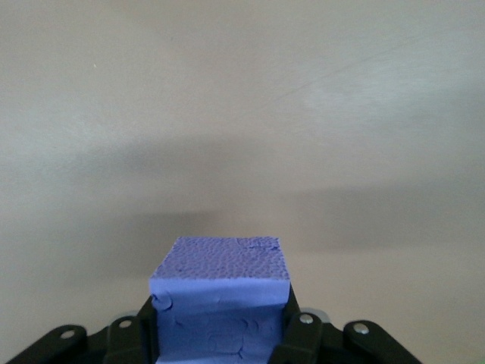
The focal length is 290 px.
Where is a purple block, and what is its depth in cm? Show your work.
Position in the image: (220, 290)
Edges: (153, 300), (287, 299)
Span in pixels = sqrt((287 - 153)^2 + (300 - 299)^2) = 134 px
True span ≈ 5.6 cm
Depth = focal length * true span / span in pixels = 290 * 5.6 / 134 = 12.1 cm
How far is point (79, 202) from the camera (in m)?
0.302
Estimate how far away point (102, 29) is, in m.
0.269
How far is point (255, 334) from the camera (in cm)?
12.1
